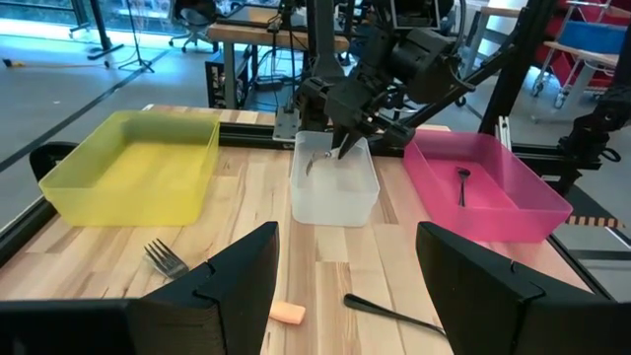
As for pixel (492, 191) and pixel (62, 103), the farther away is pixel (62, 103).
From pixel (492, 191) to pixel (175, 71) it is 11.9 ft.
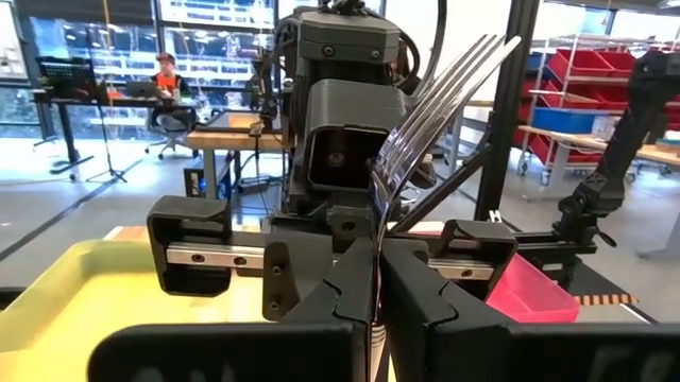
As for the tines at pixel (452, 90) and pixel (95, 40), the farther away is pixel (95, 40).
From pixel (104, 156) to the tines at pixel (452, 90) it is 15.6 ft.
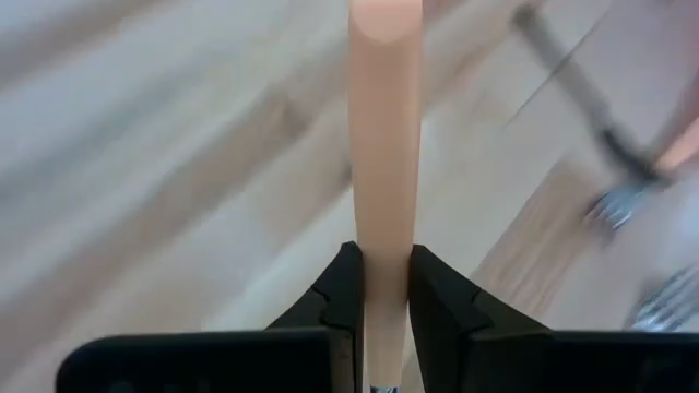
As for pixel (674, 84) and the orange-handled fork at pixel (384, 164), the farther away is pixel (674, 84).
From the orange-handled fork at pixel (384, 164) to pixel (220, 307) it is 0.5 ft.
